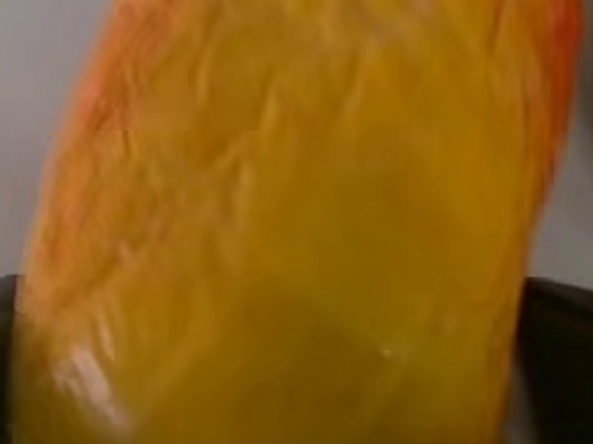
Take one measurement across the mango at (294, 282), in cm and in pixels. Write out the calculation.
Real size: about 4.2 cm
Edges: (34, 228), (516, 328)
Size in pixels = sqrt((516 - 34)^2 + (328 - 228)^2) = 492 px
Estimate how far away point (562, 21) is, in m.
0.083
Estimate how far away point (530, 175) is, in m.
0.077
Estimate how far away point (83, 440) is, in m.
0.073
